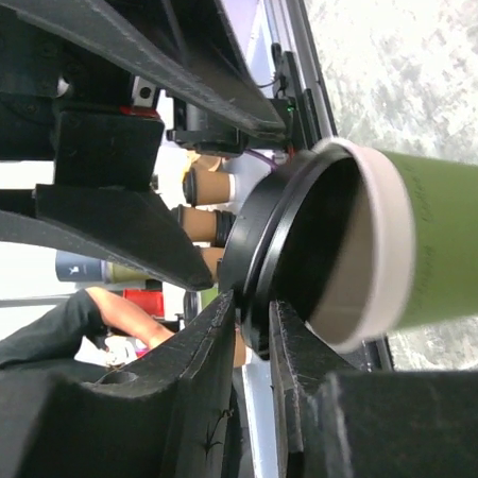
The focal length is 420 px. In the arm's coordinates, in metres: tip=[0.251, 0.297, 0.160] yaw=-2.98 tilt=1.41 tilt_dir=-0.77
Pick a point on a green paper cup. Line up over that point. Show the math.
Green paper cup: at (448, 239)
Where the gripper would land: (335, 297)
Offset right in the picture ~ 0.028 m
Offset up in the picture ~ 0.021 m
Picture right, in the arm's axes = (cos(yaw), sin(yaw)) = (cos(-2.98), sin(-2.98)) = (-0.987, -0.161)
Picture up, in the arm's axes = (-sin(yaw), cos(yaw)) = (0.161, -0.987)
Move = offset right * picture right + offset up * picture up = 0.028 * (-0.987, -0.161) + 0.021 * (0.161, -0.987) = (-0.024, -0.025) m
Goal = tip + move = (0.251, 0.297) + (-0.024, -0.025) = (0.227, 0.272) m
Distance to move = sqrt((-0.024)**2 + (-0.025)**2) = 0.035 m
Already lined up (within 0.02 m)? 0.035 >= 0.02, so no
